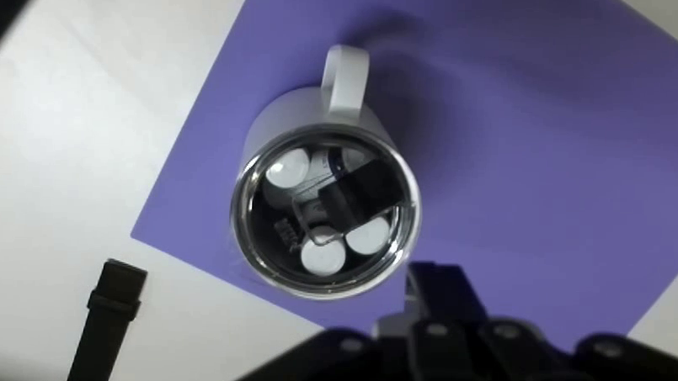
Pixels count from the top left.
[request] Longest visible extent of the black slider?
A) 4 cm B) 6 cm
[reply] A
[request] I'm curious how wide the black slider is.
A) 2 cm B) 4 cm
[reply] A
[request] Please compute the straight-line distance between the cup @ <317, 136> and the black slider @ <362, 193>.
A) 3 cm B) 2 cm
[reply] A
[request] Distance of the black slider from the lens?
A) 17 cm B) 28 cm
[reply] B
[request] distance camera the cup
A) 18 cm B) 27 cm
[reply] B
